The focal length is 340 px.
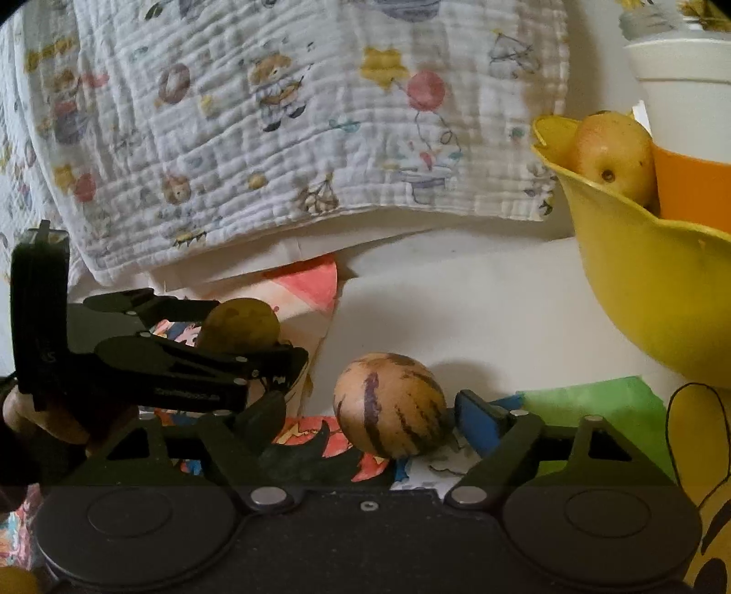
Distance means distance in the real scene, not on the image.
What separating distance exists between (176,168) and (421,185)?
7.76 inches

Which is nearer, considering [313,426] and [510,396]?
[510,396]

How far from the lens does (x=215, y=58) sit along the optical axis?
0.17 metres

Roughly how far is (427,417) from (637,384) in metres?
0.11

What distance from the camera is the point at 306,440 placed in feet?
0.57

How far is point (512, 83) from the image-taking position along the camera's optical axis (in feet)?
0.51

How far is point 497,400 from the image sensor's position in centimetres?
15.2

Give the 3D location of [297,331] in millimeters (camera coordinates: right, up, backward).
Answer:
(-57, -13, -265)

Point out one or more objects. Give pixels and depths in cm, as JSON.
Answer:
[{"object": "yellow bowl", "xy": [640, 283], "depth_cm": 10.4}, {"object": "yellow-red fruit", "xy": [615, 156], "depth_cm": 11.9}]

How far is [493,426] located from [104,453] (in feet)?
0.36

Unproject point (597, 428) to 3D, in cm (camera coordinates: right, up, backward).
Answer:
(6.1, -3.0, -7.3)

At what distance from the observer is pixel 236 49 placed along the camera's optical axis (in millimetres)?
170

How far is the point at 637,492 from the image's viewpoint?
0.04 meters

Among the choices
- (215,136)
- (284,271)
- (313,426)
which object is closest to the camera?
(313,426)

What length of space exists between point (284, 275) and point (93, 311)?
0.18 metres

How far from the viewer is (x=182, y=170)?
0.23 meters

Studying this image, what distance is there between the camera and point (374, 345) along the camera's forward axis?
22.4 cm

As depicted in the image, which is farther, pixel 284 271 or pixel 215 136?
pixel 284 271
